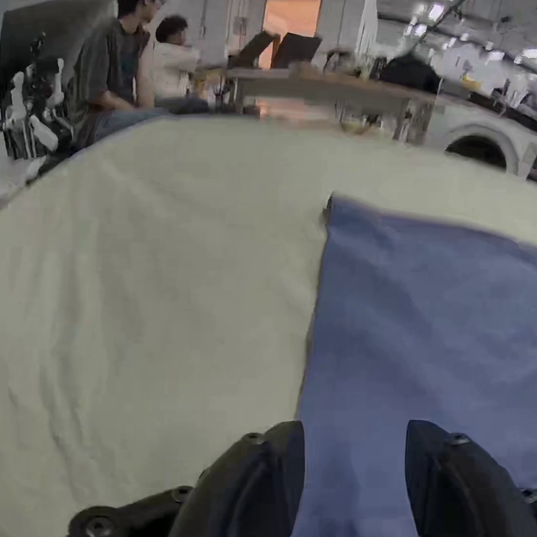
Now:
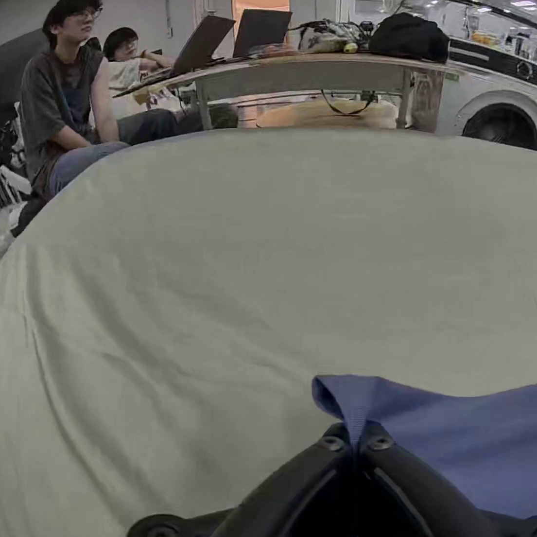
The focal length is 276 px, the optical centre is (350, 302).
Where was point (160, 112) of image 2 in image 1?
[196, 99]
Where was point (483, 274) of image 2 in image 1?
[420, 194]
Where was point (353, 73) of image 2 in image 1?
[364, 95]
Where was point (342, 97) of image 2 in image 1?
[350, 115]
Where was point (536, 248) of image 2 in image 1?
[462, 196]
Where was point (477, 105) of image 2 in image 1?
[457, 134]
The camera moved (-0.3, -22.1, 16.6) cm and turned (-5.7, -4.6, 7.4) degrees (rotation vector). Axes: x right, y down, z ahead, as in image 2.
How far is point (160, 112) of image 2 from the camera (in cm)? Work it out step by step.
Match in image 1: (196, 99)
Lens distortion: too large to triangulate
Depth by eye ≈ 79.1 cm
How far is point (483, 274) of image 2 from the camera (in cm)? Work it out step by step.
Match in image 1: (420, 194)
Lens distortion: too large to triangulate
Depth by eye ≈ 25.3 cm
